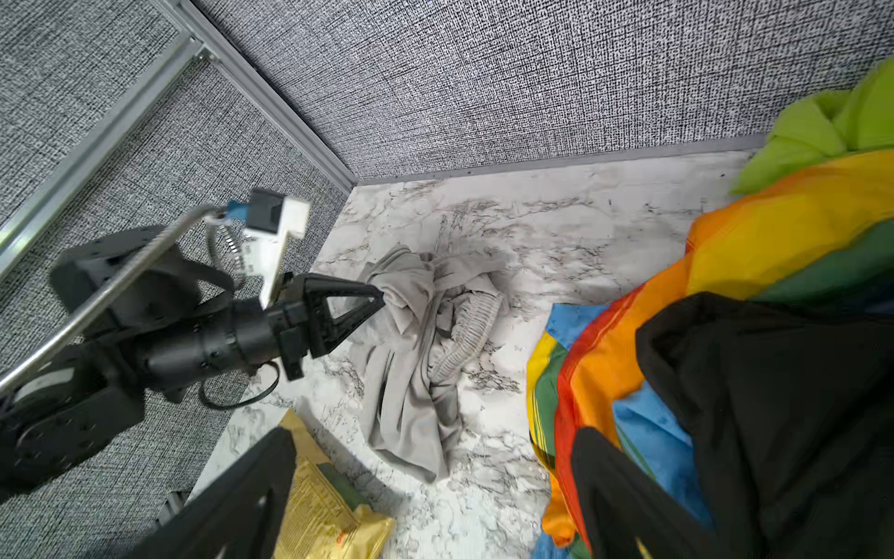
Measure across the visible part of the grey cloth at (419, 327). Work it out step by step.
Physical span ≈ 25.8 cm
Edges: (377, 452), (444, 257)
Apparent span = √((444 - 377)² + (452 - 257)²) = 206 px
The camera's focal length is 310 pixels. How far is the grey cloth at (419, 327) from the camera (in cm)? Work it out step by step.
Distance from the camera = focal length × physical span / apparent span = 310 × 25.8 / 206 = 38.8 cm
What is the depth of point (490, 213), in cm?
51.4
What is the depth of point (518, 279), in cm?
43.0
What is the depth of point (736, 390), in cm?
18.3
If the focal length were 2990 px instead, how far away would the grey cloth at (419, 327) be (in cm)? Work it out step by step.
Distance from the camera = focal length × physical span / apparent span = 2990 × 25.8 / 206 = 374.5 cm
